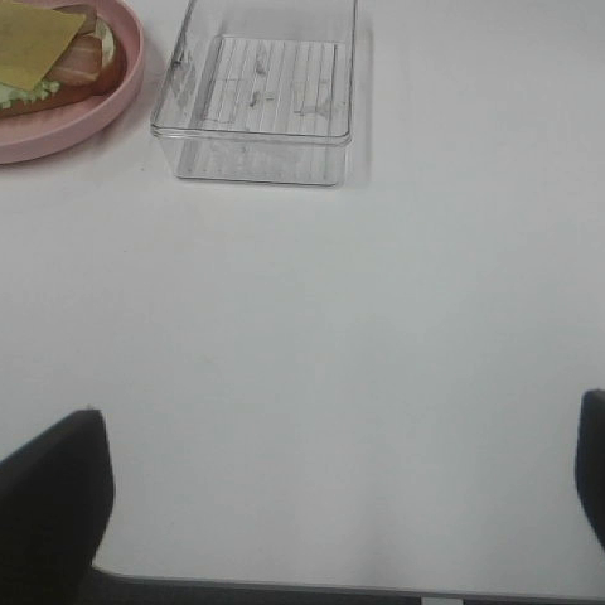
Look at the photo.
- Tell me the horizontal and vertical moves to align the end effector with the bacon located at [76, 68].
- The planar move that aligns the end effector with the bacon located at [76, 68] is 7.3 inches to the left and 2.0 inches up.
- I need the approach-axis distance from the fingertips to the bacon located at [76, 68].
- To be level with the bacon located at [76, 68], the gripper must still advance 16.0 inches.
